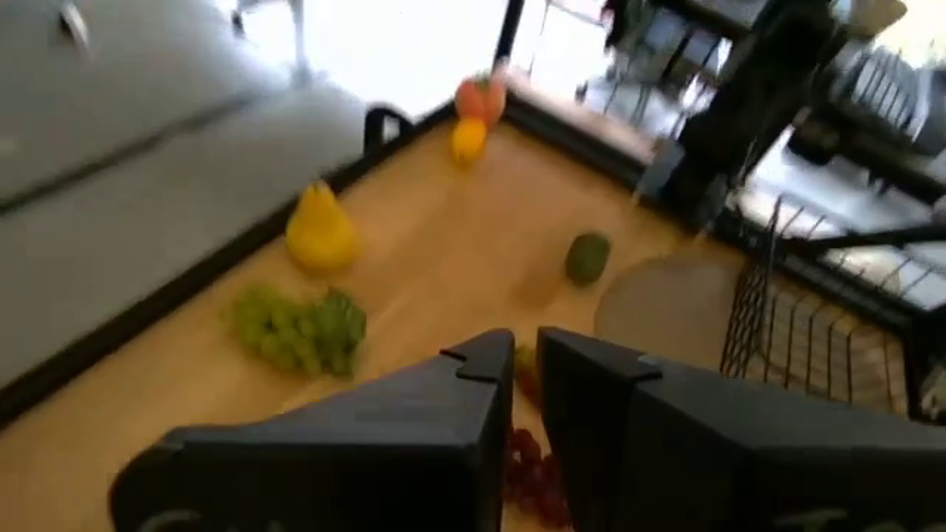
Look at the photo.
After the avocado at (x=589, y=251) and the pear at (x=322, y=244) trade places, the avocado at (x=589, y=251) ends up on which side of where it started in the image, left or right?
Left

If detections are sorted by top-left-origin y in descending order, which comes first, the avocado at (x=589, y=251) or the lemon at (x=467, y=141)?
The avocado

